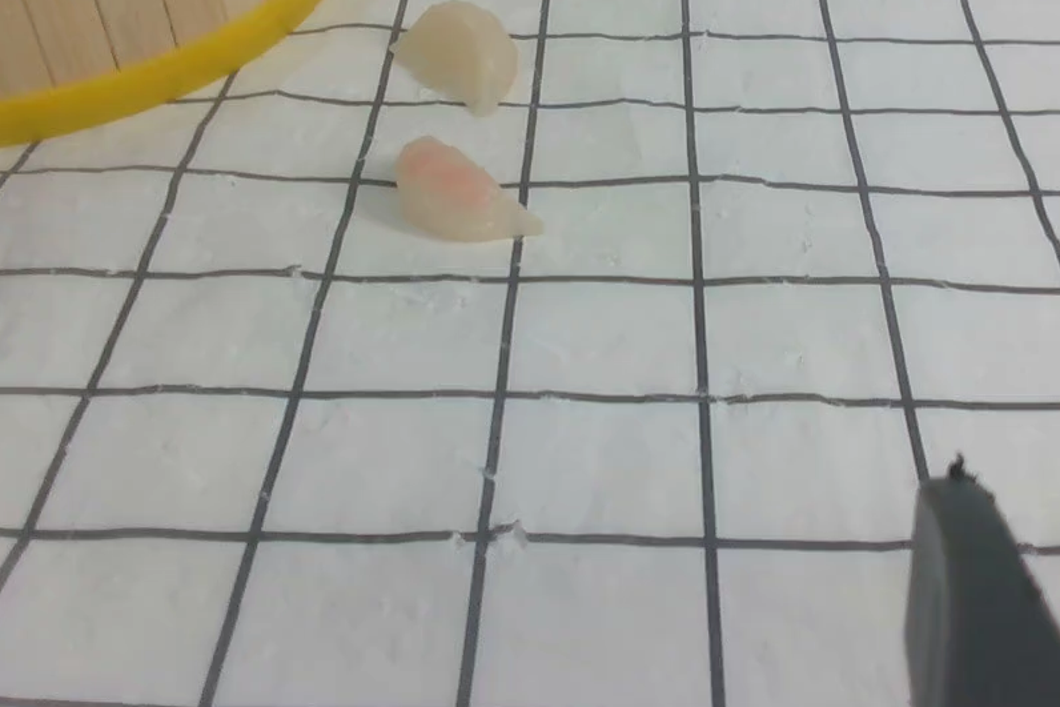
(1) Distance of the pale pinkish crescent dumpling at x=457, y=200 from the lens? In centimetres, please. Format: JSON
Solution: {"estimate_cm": 31.4}
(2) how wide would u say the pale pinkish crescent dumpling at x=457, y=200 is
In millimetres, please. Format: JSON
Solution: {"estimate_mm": 22}
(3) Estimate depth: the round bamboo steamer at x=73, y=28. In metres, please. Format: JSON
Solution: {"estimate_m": 0.340}
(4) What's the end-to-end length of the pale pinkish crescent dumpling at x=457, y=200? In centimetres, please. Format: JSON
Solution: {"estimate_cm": 3.7}
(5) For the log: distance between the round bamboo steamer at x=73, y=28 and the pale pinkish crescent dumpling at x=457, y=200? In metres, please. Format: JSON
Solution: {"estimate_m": 0.124}
